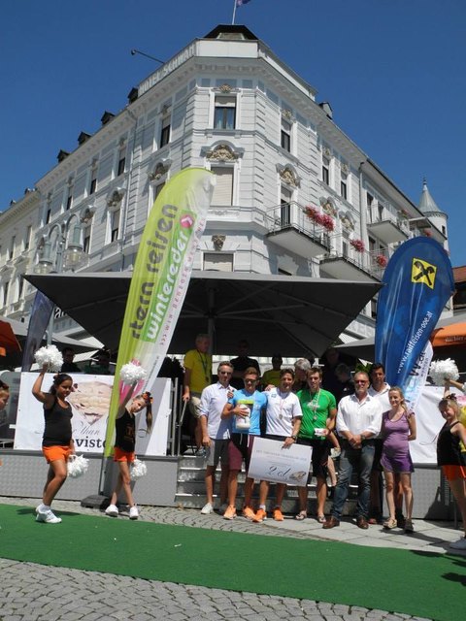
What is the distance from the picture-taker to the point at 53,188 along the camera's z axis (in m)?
35.5

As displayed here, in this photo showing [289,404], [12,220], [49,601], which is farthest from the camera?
[12,220]

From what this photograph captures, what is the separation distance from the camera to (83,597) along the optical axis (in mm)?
3641

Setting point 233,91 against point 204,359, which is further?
point 233,91

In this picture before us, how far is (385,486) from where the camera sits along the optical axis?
6.97 metres

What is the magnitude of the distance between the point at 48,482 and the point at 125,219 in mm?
22482

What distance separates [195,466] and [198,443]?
0.34 metres

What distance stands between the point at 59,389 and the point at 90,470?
2074mm

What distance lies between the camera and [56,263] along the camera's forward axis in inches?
575

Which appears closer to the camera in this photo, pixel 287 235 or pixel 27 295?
pixel 287 235

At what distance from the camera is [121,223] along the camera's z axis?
27.6m

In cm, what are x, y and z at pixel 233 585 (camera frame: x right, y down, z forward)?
(0, 200, 398)

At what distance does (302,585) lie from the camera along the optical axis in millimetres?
4039

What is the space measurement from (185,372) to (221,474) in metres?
1.69

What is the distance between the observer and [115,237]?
1115 inches

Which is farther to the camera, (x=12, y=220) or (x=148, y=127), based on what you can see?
(x=12, y=220)

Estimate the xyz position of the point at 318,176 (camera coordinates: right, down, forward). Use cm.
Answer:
(447, -700, 2842)

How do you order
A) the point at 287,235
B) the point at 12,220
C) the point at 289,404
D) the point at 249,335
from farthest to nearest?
the point at 12,220 > the point at 287,235 > the point at 249,335 > the point at 289,404

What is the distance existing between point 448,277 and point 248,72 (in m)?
19.8

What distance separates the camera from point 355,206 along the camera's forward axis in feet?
105

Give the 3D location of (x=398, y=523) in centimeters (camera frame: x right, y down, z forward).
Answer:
(207, 267, 684)

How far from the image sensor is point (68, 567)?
4.33 metres

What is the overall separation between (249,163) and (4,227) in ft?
81.7
